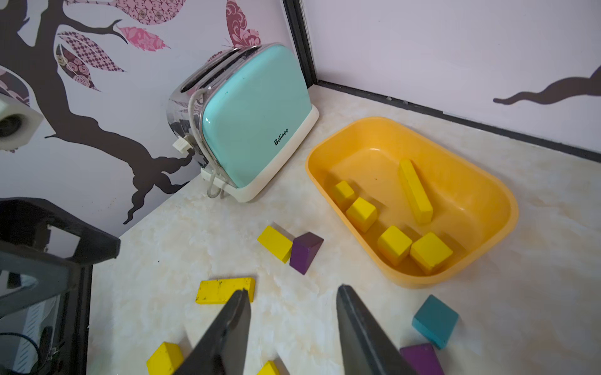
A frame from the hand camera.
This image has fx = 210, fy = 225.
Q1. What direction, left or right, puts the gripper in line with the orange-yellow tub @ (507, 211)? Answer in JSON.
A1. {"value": "right"}

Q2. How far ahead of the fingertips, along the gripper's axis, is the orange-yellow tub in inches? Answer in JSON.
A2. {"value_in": 4.8}

